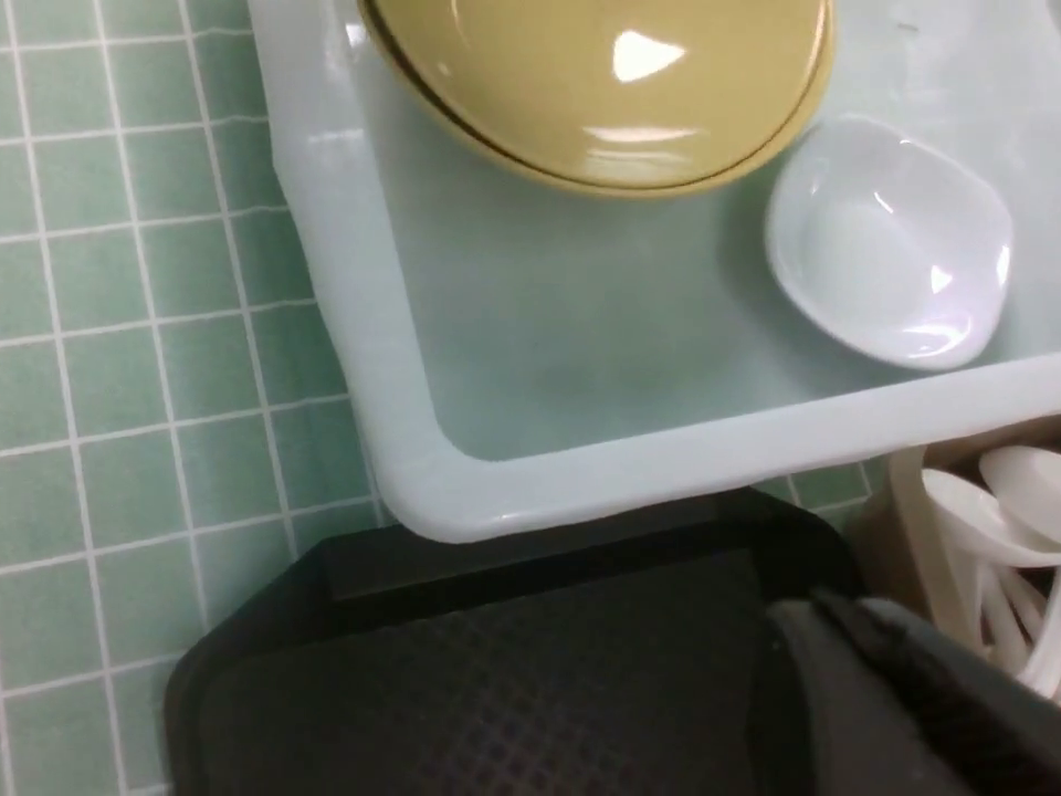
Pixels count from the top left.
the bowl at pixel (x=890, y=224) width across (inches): 4.8
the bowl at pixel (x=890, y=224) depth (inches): 20.1
